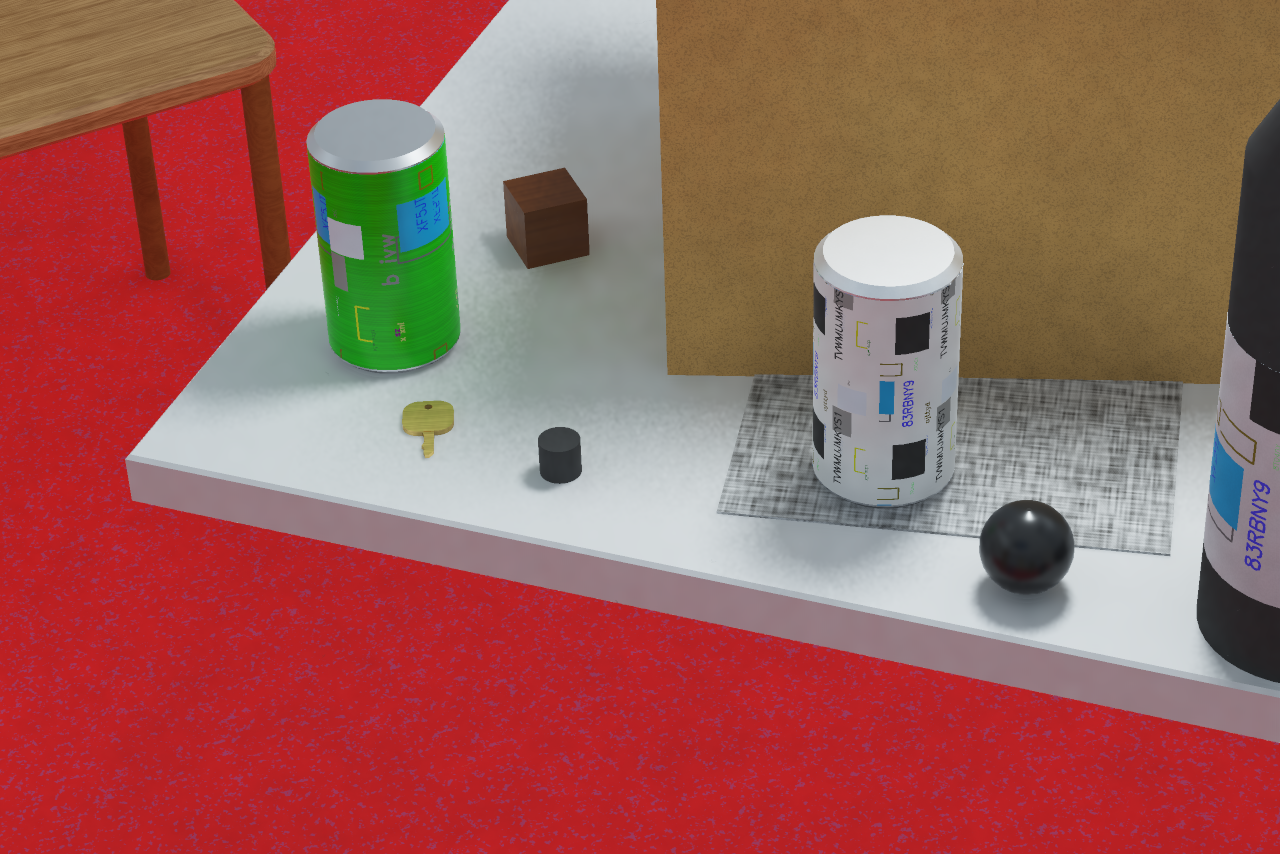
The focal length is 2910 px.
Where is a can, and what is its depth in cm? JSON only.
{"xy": [385, 235], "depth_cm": 138.3}
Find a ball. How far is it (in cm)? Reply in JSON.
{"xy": [1026, 547], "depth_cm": 125.5}
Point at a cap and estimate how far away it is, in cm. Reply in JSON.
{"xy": [560, 455], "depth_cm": 134.8}
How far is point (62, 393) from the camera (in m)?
3.076
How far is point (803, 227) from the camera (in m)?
1.371
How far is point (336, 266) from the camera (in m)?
1.403
